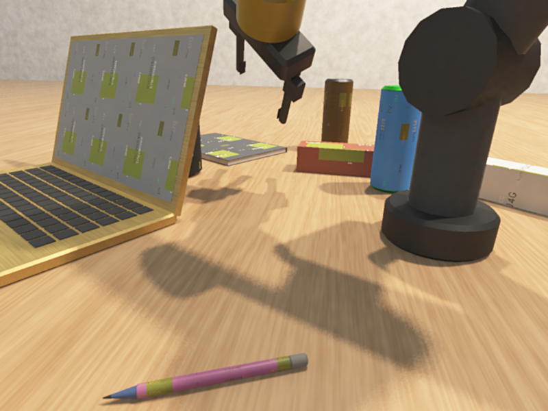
> What distance is the laptop near 109,149 from the camera at in centimeters?
45.0
> How far from the camera would you say point 129,218 is in centimeters?
35.4
> what depth is point 75,89 at
Use centimeters.
51.3
> From the camera's viewpoint, is the book near 235,149 closer in than point 55,267? True or false?
false
> distance from camera to point 61,362 in centimeters?
19.9
> Verify: the can near 337,110 has smaller depth from the camera than point 245,367. True or false?
false
> How far is point 470,255 from me, looking through this camera in centimeters?
30.3
> Please report the distance between the lens and point 364,303. Use centimeters.
25.4
